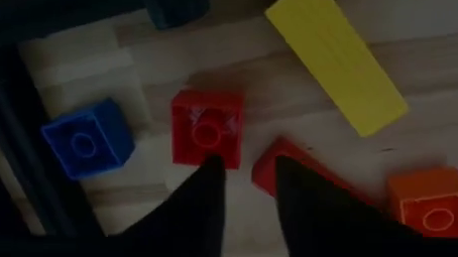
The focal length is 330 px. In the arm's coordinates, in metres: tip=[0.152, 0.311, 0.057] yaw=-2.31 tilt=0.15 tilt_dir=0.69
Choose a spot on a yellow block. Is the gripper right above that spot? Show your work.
Yellow block: pixel (307, 17)
Going straight down, the gripper lands at: (260, 115)
Error right in the picture ≈ 0.018 m
Error up in the picture ≈ 0.049 m
Picture right, in the arm's axes = (cos(yaw), sin(yaw)) = (cos(-2.31), sin(-2.31)) = (-0.674, -0.739)
Picture up, in the arm's axes = (-sin(yaw), cos(yaw)) = (0.739, -0.674)
Move = error right × picture right + error up × picture up = 0.018 × (-0.674, -0.739) + 0.049 × (0.739, -0.674) = (0.024, -0.046) m
Goal = tip + move = (0.152, 0.311) + (0.024, -0.046) = (0.176, 0.265) m
Length of the move = √(0.024² + (-0.046)²) = 0.052 m
Lined up (within 0.02 m)? 0.052 ≥ 0.02, so no
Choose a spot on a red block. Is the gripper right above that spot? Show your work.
Red block: pixel (206, 111)
Going straight down, the gripper lands at: (260, 115)
Error right in the picture ≈ -0.024 m
Error up in the picture ≈ 0.008 m
Picture right, in the arm's axes = (cos(yaw), sin(yaw)) = (cos(-2.31), sin(-2.31)) = (-0.674, -0.739)
Picture up, in the arm's axes = (-sin(yaw), cos(yaw)) = (0.739, -0.674)
Move = error right × picture right + error up × picture up = -0.024 × (-0.674, -0.739) + 0.008 × (0.739, -0.674) = (0.022, 0.012) m
Goal = tip + move = (0.152, 0.311) + (0.022, 0.012) = (0.174, 0.323) m
Length of the move = √(0.022² + 0.012²) = 0.025 m
Lined up (within 0.02 m)? 0.025 ≥ 0.02, so no
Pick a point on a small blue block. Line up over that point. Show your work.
Small blue block: pixel (90, 138)
Going straight down, the gripper lands at: (260, 115)
Error right in the picture ≈ -0.081 m
Error up in the picture ≈ -0.008 m
Picture right, in the arm's axes = (cos(yaw), sin(yaw)) = (cos(-2.31), sin(-2.31)) = (-0.674, -0.739)
Picture up, in the arm's axes = (-sin(yaw), cos(yaw)) = (0.739, -0.674)
Move = error right × picture right + error up × picture up = -0.081 × (-0.674, -0.739) + (-0.008) × (0.739, -0.674) = (0.049, 0.065) m
Goal = tip + move = (0.152, 0.311) + (0.049, 0.065) = (0.201, 0.376) m
Length of the move = √(0.049² + 0.065²) = 0.081 m
Lined up before moving (within 0.02 m)? 0.081 ≥ 0.02, so no
